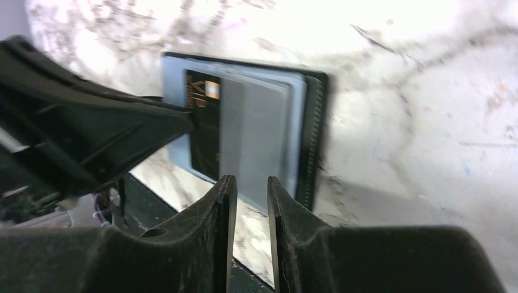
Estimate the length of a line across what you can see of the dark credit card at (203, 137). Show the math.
Actual size ≈ 8.0 cm
Edge pixels: (203, 73), (203, 173)
Apparent size = 173 - 73 = 100 px
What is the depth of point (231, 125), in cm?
18.2
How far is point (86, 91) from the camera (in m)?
0.175
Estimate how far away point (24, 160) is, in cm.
15.7
